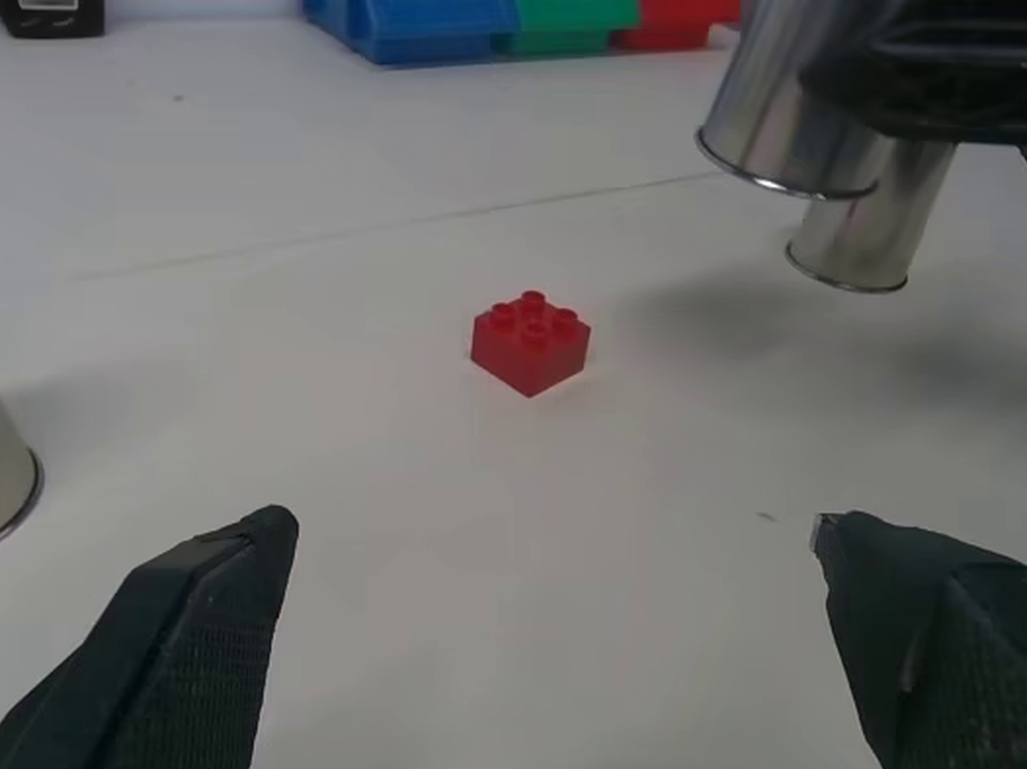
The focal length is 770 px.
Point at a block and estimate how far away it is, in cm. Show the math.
Position in the image: (530, 342)
Endpoints: (486, 312), (577, 373)
Apparent size = sqrt((577 - 486)**2 + (373 - 312)**2) = 110 px
Actual size ~ 4.0 cm
Depth = focal length * actual size / apparent size = 770 * 4.0 / 110 = 28.0 cm
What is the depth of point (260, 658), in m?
0.09
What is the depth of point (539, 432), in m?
0.26
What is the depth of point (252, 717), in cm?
8.7
